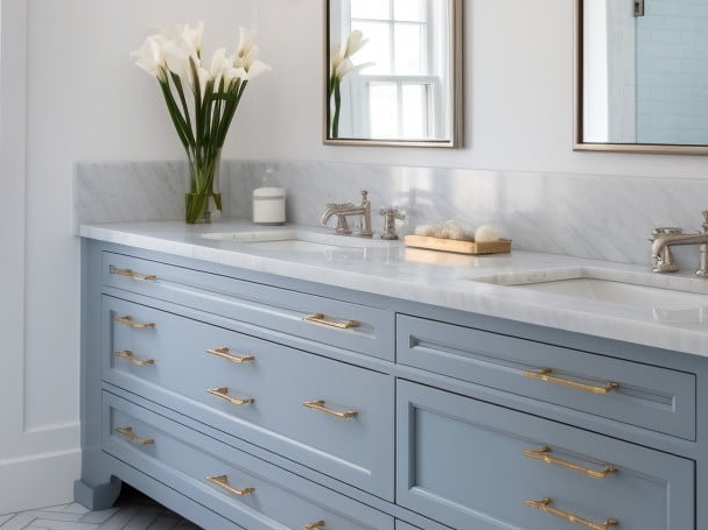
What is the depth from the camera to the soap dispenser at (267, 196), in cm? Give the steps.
Opposite edges: (269, 167), (269, 225)
Physical span across the line of sight ≈ 18.8 cm
Apparent span = 225 - 167 = 58 px
Focal length ≈ 1130 px
Depth = focal length × physical span / apparent span = 1130 × 18.8 / 58 = 366.3 cm
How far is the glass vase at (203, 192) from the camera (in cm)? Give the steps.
Opposite edges: (204, 157), (204, 223)
Physical span across the line of sight ≈ 21.8 cm
Apparent span = 223 - 157 = 66 px
Depth = focal length × physical span / apparent span = 1130 × 21.8 / 66 = 373.2 cm
